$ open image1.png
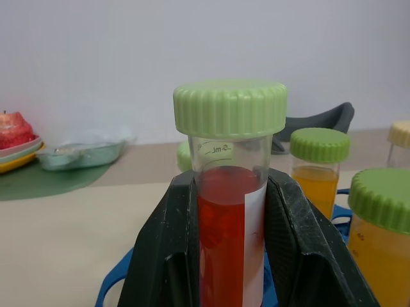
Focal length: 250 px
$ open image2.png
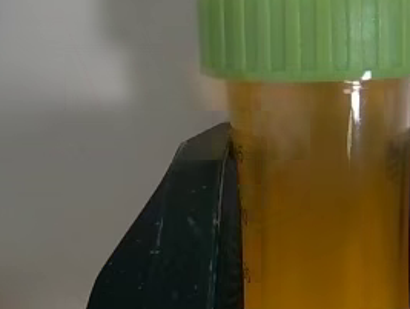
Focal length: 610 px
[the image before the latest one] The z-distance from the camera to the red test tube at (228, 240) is 8 cm.
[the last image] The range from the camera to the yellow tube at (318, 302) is 9 cm.
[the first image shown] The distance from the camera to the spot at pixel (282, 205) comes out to 7 cm.
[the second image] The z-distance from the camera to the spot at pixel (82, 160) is 11 cm.
